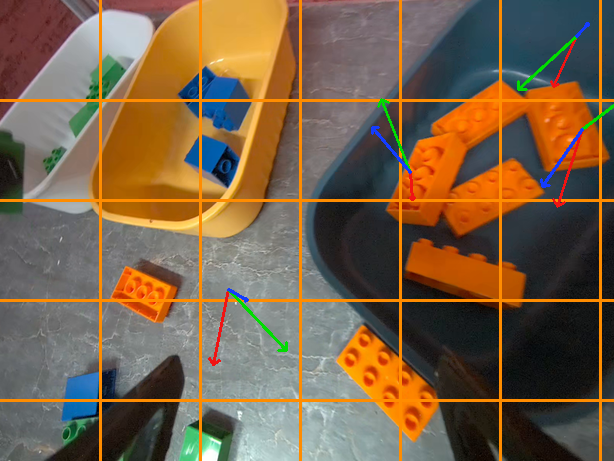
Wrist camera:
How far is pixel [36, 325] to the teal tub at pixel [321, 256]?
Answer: 13.7in
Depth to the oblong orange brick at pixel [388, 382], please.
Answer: 7.0in
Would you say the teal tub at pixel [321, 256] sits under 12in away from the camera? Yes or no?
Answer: yes
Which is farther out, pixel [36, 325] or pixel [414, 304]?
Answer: pixel [36, 325]
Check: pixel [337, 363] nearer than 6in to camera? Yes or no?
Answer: no
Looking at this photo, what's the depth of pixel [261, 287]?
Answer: 9.1in
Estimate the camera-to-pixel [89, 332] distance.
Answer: 10.6in
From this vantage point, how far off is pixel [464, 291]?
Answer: 6.5in
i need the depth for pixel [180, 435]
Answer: 8.4in
